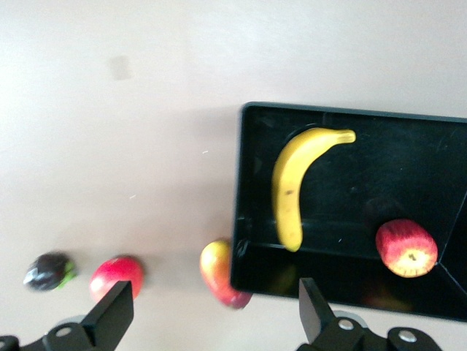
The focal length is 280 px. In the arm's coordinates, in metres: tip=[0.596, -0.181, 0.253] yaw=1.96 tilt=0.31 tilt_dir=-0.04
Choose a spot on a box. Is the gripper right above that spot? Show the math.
Box: pixel (403, 168)
Going straight down, the gripper lands at: (251, 158)
Offset right in the picture ~ 0.207 m
Offset up in the picture ~ -0.011 m
Picture right, in the arm's axes = (cos(yaw), sin(yaw)) = (cos(1.96), sin(1.96)) = (-0.379, 0.925)
Picture up, in the arm's axes = (-sin(yaw), cos(yaw)) = (-0.925, -0.379)
Move = offset right * picture right + offset up * picture up = 0.207 * (-0.379, 0.925) + (-0.011) * (-0.925, -0.379) = (-0.068, 0.196) m
Goal = tip + move = (0.596, -0.181) + (-0.068, 0.196) = (0.528, 0.015) m
Length of the move = sqrt((-0.068)**2 + 0.196**2) = 0.207 m
Lined up (within 0.02 m)? 0.207 >= 0.02, so no
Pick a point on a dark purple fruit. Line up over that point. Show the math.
Dark purple fruit: pixel (52, 270)
Going straight down, the gripper lands at: (251, 158)
Offset right in the picture ~ -0.334 m
Offset up in the picture ~ -0.193 m
Picture right, in the arm's axes = (cos(yaw), sin(yaw)) = (cos(1.96), sin(1.96)) = (-0.379, 0.925)
Picture up, in the arm's axes = (-sin(yaw), cos(yaw)) = (-0.925, -0.379)
Move = offset right * picture right + offset up * picture up = -0.334 * (-0.379, 0.925) + (-0.193) * (-0.925, -0.379) = (0.305, -0.236) m
Goal = tip + move = (0.596, -0.181) + (0.305, -0.236) = (0.901, -0.417) m
Length of the move = sqrt(0.305**2 + (-0.236)**2) = 0.386 m
Lined up before moving (within 0.02 m)? 0.386 >= 0.02, so no
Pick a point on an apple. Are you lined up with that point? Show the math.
Apple: pixel (407, 248)
Going straight down, the gripper lands at: (251, 158)
Offset right in the picture ~ 0.204 m
Offset up in the picture ~ -0.100 m
Picture right, in the arm's axes = (cos(yaw), sin(yaw)) = (cos(1.96), sin(1.96)) = (-0.379, 0.925)
Picture up, in the arm's axes = (-sin(yaw), cos(yaw)) = (-0.925, -0.379)
Move = offset right * picture right + offset up * picture up = 0.204 * (-0.379, 0.925) + (-0.100) * (-0.925, -0.379) = (0.015, 0.227) m
Goal = tip + move = (0.596, -0.181) + (0.015, 0.227) = (0.611, 0.046) m
Length of the move = sqrt(0.015**2 + 0.227**2) = 0.227 m
Lined up (within 0.02 m)? 0.227 >= 0.02, so no
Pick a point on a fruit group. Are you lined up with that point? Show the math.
Fruit group: pixel (124, 268)
Going straight down, the gripper lands at: (251, 158)
Offset right in the picture ~ -0.203 m
Offset up in the picture ~ -0.179 m
Picture right, in the arm's axes = (cos(yaw), sin(yaw)) = (cos(1.96), sin(1.96)) = (-0.379, 0.925)
Picture up, in the arm's axes = (-sin(yaw), cos(yaw)) = (-0.925, -0.379)
Move = offset right * picture right + offset up * picture up = -0.203 * (-0.379, 0.925) + (-0.179) * (-0.925, -0.379) = (0.243, -0.120) m
Goal = tip + move = (0.596, -0.181) + (0.243, -0.120) = (0.839, -0.301) m
Length of the move = sqrt(0.243**2 + (-0.120)**2) = 0.271 m
Lined up (within 0.02 m)? 0.271 >= 0.02, so no
